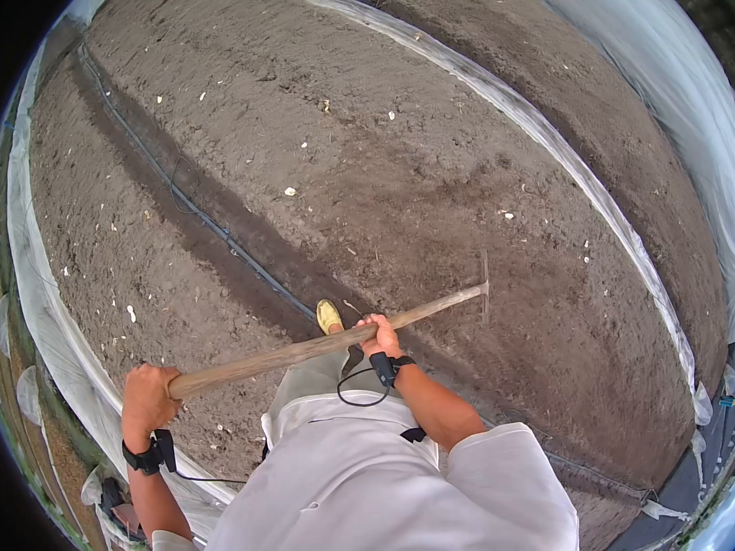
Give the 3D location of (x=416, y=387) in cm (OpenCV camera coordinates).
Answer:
(8.9, 21.1, 49.8)

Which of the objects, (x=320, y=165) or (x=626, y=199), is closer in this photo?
(x=320, y=165)

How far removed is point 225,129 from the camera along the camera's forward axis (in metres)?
1.112

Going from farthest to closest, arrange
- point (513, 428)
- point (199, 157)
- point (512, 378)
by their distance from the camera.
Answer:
point (512, 378), point (199, 157), point (513, 428)

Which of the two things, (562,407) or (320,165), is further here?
(562,407)

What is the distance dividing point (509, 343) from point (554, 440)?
1.107 metres

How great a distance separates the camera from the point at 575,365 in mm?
1273

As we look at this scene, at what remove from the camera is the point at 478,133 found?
46.19 inches

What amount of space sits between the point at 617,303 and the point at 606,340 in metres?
0.258

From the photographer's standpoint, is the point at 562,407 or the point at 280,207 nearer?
the point at 280,207

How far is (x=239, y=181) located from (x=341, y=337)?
36.33 inches

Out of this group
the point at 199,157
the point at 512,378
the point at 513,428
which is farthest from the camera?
the point at 512,378

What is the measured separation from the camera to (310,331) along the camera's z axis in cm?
129.1

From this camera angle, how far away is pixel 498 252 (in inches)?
47.84

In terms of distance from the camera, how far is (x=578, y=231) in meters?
1.225

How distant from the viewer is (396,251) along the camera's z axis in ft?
3.905

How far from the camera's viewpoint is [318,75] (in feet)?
3.669

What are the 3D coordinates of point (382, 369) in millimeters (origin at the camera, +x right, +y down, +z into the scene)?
(27, 183, 527)

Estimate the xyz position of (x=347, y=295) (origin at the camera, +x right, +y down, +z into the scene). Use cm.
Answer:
(-9.2, 9.1, 128.9)

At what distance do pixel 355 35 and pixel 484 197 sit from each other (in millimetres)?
1128

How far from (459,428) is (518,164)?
4.164ft

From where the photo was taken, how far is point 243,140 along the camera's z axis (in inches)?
43.96

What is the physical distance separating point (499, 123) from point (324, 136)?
2.884 feet
